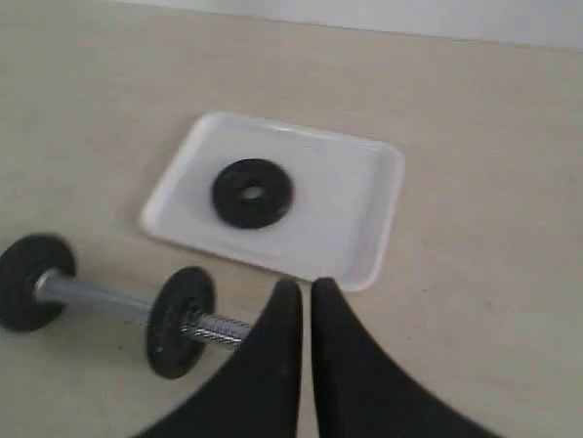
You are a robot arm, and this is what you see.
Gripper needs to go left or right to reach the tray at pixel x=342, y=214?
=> Right
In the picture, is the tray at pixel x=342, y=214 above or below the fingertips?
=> Above
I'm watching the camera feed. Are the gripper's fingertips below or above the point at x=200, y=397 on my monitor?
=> Above
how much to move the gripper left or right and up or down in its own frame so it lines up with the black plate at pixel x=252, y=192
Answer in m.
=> 0.061m to the left; 0.123m down
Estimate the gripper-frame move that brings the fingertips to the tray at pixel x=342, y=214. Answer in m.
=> 0.038m to the right; 0.137m down; 0.370m forward
